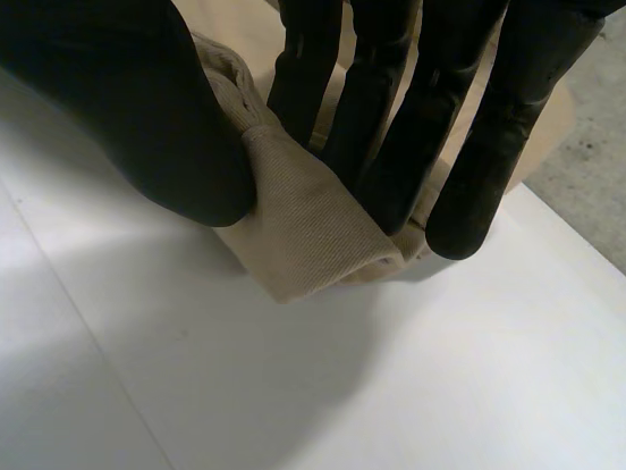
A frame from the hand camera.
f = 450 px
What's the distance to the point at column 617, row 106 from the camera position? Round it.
~0.48 metres
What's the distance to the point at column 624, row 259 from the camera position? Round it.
~0.50 metres
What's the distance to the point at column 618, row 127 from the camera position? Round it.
~0.48 metres
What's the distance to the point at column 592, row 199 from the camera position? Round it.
~0.51 metres
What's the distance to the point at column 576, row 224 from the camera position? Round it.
~0.52 metres
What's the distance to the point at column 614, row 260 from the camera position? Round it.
~0.51 metres
